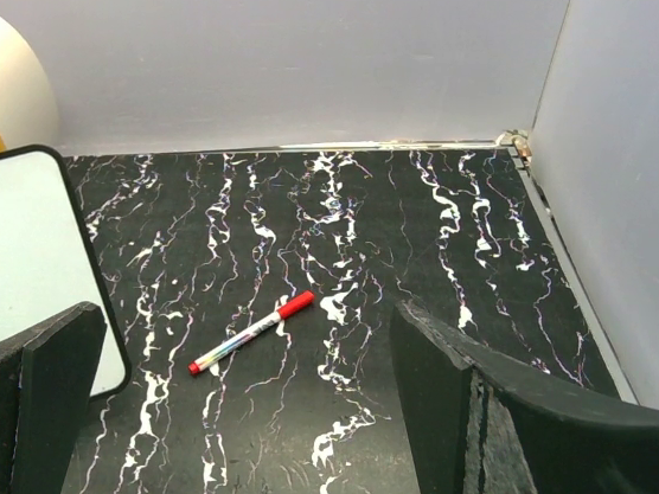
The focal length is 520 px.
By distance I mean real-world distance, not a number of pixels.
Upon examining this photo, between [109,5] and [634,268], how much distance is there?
0.65 metres

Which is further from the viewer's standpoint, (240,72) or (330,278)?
(240,72)

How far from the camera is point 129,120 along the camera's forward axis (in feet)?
2.39

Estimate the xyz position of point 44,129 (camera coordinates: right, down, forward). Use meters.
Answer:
(-0.343, -0.142, 0.584)

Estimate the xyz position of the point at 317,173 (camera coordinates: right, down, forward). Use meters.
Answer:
(-0.018, -0.098, 0.688)

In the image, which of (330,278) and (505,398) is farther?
(330,278)

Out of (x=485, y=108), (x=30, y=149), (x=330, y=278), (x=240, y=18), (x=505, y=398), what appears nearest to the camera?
(x=505, y=398)

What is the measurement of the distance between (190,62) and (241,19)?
0.300ft

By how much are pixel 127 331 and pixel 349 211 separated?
29.2 centimetres

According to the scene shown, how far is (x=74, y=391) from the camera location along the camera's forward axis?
0.12m

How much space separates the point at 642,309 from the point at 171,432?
416 mm

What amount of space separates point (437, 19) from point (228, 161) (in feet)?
1.06

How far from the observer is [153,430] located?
41.4 cm

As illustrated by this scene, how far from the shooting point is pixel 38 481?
0.325 ft

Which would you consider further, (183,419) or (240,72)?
(240,72)

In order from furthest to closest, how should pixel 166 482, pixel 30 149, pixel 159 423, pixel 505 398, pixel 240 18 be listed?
pixel 240 18
pixel 159 423
pixel 166 482
pixel 30 149
pixel 505 398

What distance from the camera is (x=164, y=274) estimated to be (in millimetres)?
548

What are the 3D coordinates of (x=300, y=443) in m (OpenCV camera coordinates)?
(-0.024, 0.158, 0.410)

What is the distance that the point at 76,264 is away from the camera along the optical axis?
37.7 cm

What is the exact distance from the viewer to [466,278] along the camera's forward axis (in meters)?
0.55

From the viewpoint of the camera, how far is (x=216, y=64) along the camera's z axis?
26.77 inches

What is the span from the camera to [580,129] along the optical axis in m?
0.60

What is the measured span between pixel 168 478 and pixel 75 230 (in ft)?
0.67
